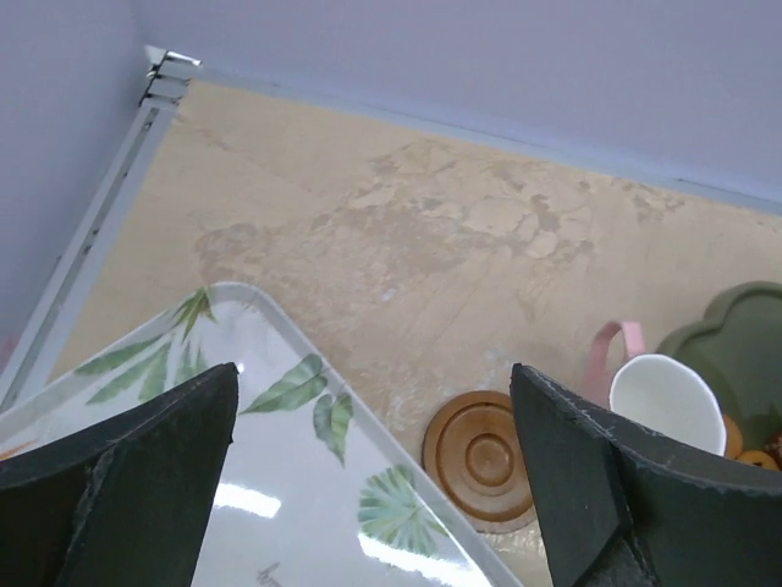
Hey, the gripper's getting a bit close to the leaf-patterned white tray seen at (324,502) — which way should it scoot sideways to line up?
Left.
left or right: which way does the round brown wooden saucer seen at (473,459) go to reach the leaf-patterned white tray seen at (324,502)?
Left.
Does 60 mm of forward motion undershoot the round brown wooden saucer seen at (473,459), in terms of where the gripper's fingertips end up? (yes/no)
Yes.
